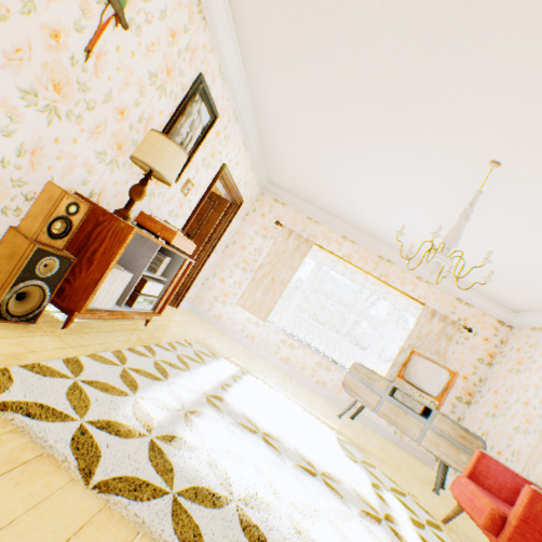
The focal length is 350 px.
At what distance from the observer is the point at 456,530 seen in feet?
12.5

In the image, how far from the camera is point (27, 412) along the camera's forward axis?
1533 mm

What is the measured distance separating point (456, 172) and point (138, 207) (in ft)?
11.2

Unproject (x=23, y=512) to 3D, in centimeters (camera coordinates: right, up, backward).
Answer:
(-84, -81, -114)

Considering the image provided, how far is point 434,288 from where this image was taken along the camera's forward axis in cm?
682

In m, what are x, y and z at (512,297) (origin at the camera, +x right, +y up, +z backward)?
(4.00, -0.44, -5.98)

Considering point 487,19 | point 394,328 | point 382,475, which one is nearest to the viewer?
point 487,19

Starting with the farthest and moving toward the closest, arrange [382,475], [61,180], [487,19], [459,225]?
1. [382,475]
2. [459,225]
3. [61,180]
4. [487,19]

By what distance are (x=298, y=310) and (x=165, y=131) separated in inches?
2978

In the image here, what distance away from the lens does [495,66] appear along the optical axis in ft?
7.94

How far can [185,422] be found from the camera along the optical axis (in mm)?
2347

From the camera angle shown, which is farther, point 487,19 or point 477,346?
point 477,346

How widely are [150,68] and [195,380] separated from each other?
2.81m

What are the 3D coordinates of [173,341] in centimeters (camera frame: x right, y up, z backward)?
(-119, -85, -412)

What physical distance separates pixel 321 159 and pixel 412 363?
347cm

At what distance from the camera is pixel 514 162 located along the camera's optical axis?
3.14 m

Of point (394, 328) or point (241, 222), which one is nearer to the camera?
point (241, 222)

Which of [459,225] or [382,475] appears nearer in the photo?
[459,225]

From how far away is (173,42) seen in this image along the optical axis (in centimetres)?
294

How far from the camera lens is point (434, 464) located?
639cm

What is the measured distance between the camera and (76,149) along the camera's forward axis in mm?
2613

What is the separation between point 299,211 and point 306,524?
585 cm

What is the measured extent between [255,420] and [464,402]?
4977 mm
